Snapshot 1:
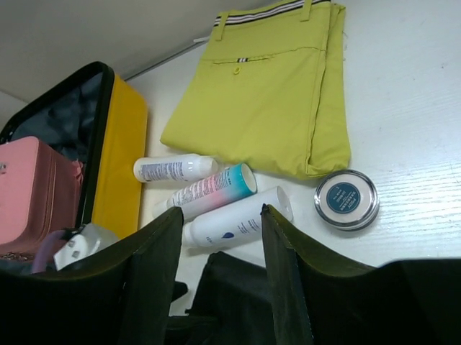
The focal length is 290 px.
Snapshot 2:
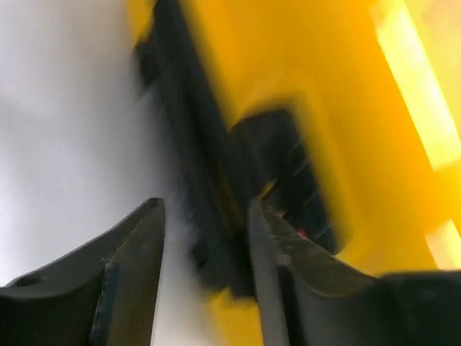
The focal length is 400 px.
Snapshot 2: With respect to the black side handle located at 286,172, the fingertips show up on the left side of the frame.
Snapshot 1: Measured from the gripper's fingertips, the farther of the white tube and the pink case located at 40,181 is the pink case.
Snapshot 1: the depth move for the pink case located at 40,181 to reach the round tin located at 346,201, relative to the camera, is closer
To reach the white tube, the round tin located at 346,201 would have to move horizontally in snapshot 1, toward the left.
